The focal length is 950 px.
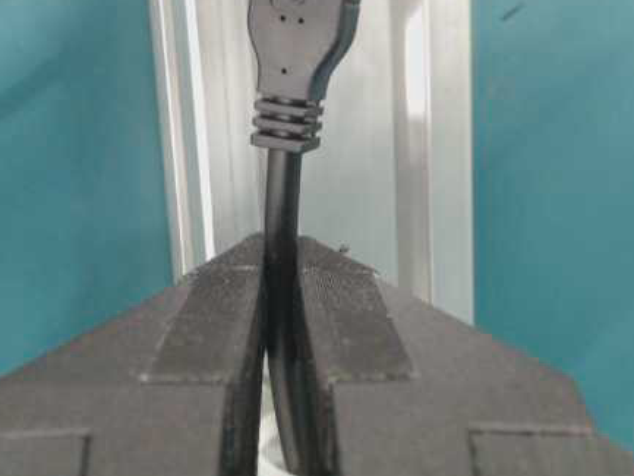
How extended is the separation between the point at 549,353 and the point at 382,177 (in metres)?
0.085

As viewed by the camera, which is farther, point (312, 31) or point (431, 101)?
point (431, 101)

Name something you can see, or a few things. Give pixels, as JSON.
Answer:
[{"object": "USB cable", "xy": [281, 195]}]

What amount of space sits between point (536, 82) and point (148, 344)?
0.163 meters

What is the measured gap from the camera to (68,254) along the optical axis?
0.197 metres

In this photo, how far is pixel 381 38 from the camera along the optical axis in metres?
0.196

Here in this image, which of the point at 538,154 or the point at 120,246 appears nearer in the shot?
the point at 120,246

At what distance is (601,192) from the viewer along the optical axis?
0.251 m

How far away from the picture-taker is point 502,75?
231 millimetres

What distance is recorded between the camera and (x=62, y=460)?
0.073 meters

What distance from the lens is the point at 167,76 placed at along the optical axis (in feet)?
0.629

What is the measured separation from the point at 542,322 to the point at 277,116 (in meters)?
0.127

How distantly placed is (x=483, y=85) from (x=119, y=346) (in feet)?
0.505

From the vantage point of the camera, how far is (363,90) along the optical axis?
0.644 ft

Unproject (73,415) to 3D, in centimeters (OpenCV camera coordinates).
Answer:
(-2.0, 1.5, 7.9)

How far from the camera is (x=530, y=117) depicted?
237 millimetres

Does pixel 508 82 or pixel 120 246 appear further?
pixel 508 82

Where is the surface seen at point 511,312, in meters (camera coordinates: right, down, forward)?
(0.050, 0.019, 0.248)
